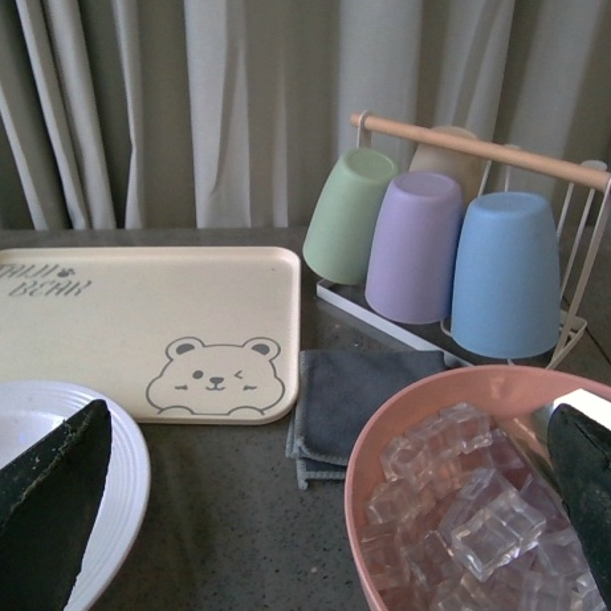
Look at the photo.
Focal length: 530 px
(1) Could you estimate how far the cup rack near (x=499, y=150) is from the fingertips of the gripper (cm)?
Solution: Approx. 39.8 cm.
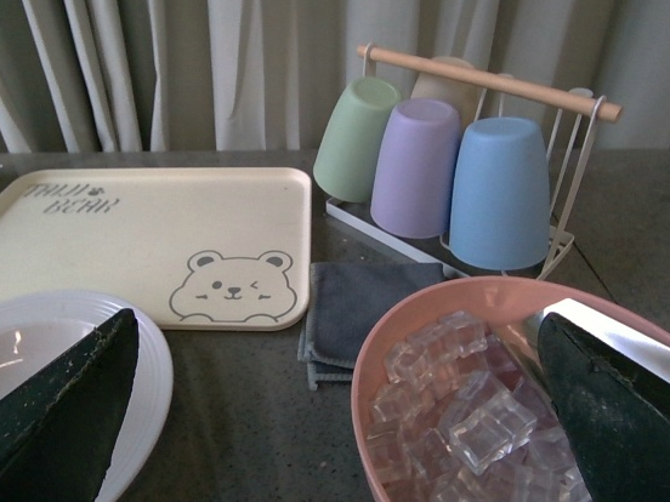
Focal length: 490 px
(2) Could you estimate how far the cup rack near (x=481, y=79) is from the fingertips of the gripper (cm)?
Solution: Approx. 40.1 cm.
